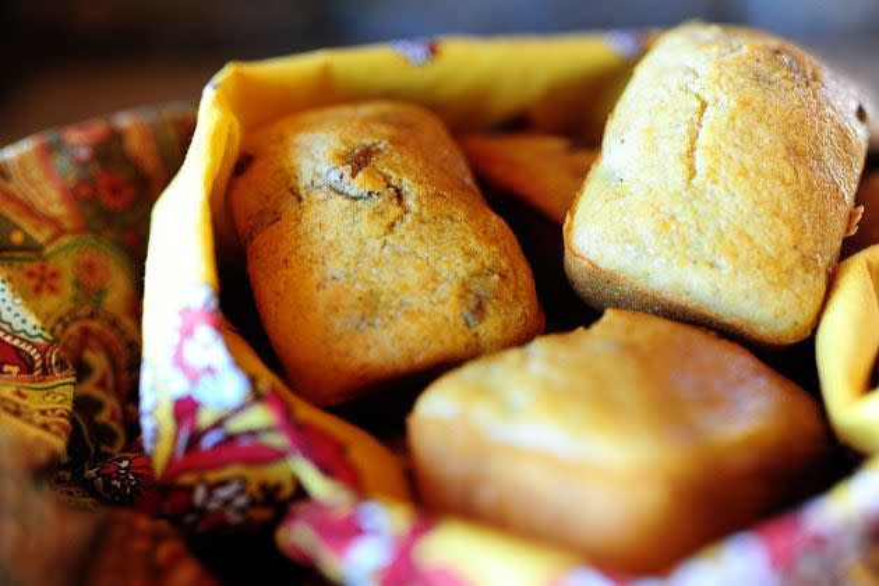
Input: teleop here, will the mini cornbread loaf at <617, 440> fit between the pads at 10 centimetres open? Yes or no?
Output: Yes
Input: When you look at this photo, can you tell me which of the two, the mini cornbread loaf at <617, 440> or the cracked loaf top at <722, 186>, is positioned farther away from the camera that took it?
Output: It's the cracked loaf top.
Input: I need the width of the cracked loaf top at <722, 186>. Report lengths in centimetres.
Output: Something like 5.7 centimetres.
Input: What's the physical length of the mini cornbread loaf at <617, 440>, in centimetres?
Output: Looks like 7.9 centimetres.
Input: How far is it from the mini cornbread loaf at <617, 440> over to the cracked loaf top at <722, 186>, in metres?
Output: My estimate is 0.072 metres.
